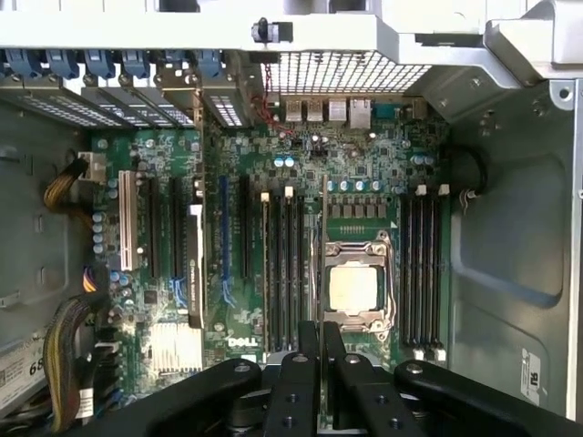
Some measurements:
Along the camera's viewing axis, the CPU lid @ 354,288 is 32 cm out.
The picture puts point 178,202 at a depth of 32 cm.
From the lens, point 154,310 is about 32 cm away.
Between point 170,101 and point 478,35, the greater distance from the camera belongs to point 170,101.
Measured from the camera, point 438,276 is 33 cm away.
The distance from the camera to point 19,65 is 19 cm.
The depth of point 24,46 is 17 cm.
